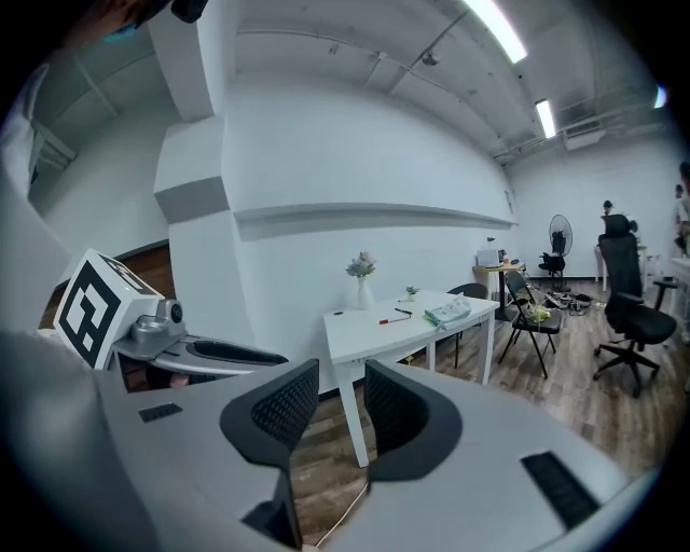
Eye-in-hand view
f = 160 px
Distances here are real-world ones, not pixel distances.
The straight-line distance between point (445, 394) and point (206, 197) is 107.8 cm.
The distance from the camera to point (318, 137) is 93.5 cm.
Behind point (346, 410), at a greater camera distance, sits point (373, 293), by 78.3 cm.
Measured from the camera, the farther of point (206, 197) and point (445, 394) is point (206, 197).
The direct distance between point (306, 254) and point (373, 293) works out to 59.9 cm.
The segment joining point (303, 162) and point (318, 137) has a length of 26.4 cm.
